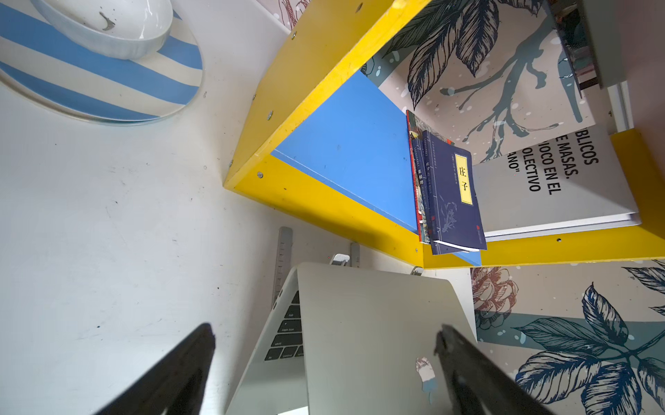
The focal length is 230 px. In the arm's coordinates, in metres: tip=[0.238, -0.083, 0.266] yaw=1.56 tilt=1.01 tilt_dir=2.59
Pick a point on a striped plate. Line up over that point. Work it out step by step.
Striped plate: pixel (95, 87)
Where the gripper would land: (194, 306)
Error right in the image ≈ -0.141 m
Error up in the image ≈ 0.219 m
Image right, in the arm's axes = (cos(yaw), sin(yaw)) = (cos(1.56), sin(1.56)) = (0.011, 1.000)
Image up, in the arm's axes = (-sin(yaw), cos(yaw)) = (-1.000, 0.011)
Move = error right * image right + error up * image up = -0.141 * (0.011, 1.000) + 0.219 * (-1.000, 0.011) = (-0.221, -0.139) m
Target = tip + move = (0.238, -0.083) + (-0.221, -0.139) = (0.017, -0.222) m
Length of the move = sqrt((-0.221)^2 + (-0.139)^2) = 0.261 m
Lined up before moving (within 0.02 m)? 0.261 >= 0.02, so no
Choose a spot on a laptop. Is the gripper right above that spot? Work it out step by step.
Laptop: pixel (343, 355)
Where the gripper would land: (194, 306)
Error right in the image ≈ 0.087 m
Error up in the image ≈ -0.033 m
Image right, in the arm's axes = (cos(yaw), sin(yaw)) = (cos(1.56), sin(1.56)) = (0.011, 1.000)
Image up, in the arm's axes = (-sin(yaw), cos(yaw)) = (-1.000, 0.011)
Move = error right * image right + error up * image up = 0.087 * (0.011, 1.000) + (-0.033) * (-1.000, 0.011) = (0.034, 0.087) m
Target = tip + move = (0.238, -0.083) + (0.034, 0.087) = (0.272, 0.004) m
Length of the move = sqrt(0.034^2 + 0.087^2) = 0.093 m
Lined up (within 0.02 m)? 0.093 >= 0.02, so no
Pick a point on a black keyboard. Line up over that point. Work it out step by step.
Black keyboard: pixel (287, 346)
Where the gripper would land: (194, 306)
Error right in the image ≈ 0.086 m
Error up in the image ≈ -0.040 m
Image right, in the arm's axes = (cos(yaw), sin(yaw)) = (cos(1.56), sin(1.56)) = (0.011, 1.000)
Image up, in the arm's axes = (-sin(yaw), cos(yaw)) = (-1.000, 0.011)
Move = error right * image right + error up * image up = 0.086 * (0.011, 1.000) + (-0.040) * (-1.000, 0.011) = (0.041, 0.086) m
Target = tip + move = (0.238, -0.083) + (0.041, 0.086) = (0.279, 0.003) m
Length of the move = sqrt(0.041^2 + 0.086^2) = 0.095 m
Lined up before moving (within 0.02 m)? 0.095 >= 0.02, so no
